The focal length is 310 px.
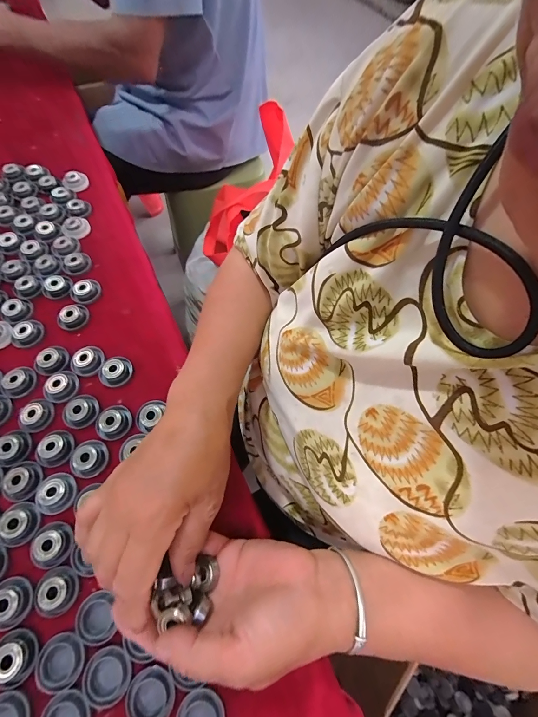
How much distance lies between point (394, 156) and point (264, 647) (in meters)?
0.28

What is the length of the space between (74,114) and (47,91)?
0.326 feet

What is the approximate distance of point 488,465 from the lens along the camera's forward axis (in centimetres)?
17.2

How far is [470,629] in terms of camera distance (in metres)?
0.22

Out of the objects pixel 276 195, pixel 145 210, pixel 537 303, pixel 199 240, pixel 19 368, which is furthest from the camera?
pixel 145 210

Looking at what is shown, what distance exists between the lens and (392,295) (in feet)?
0.63

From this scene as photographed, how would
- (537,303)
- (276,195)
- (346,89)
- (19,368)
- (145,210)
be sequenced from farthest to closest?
(145,210) → (19,368) → (276,195) → (346,89) → (537,303)

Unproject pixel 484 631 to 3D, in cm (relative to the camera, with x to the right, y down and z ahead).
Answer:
(15.2, 19.2, 22.0)

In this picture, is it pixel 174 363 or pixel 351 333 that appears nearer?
pixel 351 333

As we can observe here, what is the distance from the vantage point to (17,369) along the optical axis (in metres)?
0.33

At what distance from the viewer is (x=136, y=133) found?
741 mm

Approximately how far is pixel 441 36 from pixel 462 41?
0.01m

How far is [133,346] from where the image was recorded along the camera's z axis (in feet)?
1.16

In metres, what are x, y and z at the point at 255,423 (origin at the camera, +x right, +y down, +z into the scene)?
(-0.015, 0.071, 0.344)

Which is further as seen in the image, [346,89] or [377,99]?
[346,89]

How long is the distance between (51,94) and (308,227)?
2.140ft

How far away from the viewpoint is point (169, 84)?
2.258 feet

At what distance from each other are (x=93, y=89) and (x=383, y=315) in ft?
2.96

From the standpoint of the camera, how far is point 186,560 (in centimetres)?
21.2

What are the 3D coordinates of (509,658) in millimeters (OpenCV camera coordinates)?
(168, 209, 219)

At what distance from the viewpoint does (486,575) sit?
0.21 meters

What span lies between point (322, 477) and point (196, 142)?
31.86 inches

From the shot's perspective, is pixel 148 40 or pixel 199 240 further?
pixel 199 240
